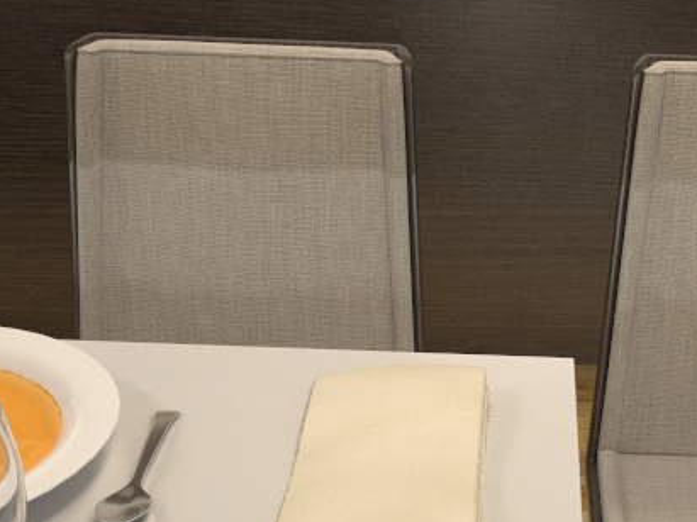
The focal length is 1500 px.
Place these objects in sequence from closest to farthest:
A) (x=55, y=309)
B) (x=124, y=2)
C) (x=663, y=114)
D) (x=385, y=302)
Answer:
(x=663, y=114)
(x=385, y=302)
(x=124, y=2)
(x=55, y=309)

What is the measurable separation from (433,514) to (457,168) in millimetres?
1768

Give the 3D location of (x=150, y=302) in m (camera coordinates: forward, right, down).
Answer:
(1.71, -0.22, 0.05)

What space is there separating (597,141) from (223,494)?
1.73 metres

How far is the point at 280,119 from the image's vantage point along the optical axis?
1.62 metres

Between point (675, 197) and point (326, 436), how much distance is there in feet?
2.05

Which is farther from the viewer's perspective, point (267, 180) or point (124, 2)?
point (124, 2)

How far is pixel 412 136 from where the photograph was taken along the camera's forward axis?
1611 millimetres

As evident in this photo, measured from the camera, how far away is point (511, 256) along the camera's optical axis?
2.81 m

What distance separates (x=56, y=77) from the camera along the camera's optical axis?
9.07 feet

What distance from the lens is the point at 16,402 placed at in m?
1.18

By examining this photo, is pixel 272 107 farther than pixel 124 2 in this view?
No

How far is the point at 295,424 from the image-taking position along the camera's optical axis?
118cm

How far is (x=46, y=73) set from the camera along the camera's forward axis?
2765 mm

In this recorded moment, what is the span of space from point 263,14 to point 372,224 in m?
1.10

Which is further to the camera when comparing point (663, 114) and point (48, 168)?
point (48, 168)

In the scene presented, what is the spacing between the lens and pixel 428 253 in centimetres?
282

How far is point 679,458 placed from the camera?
169 cm

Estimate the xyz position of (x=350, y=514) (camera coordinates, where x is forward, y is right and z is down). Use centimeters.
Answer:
(103, 0, 17)

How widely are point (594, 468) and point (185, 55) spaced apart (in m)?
0.65

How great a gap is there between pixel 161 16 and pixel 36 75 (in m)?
0.26

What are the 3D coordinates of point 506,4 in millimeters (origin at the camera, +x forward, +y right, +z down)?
(2614, 274, -445)

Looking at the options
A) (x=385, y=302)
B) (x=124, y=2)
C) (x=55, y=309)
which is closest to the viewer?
(x=385, y=302)
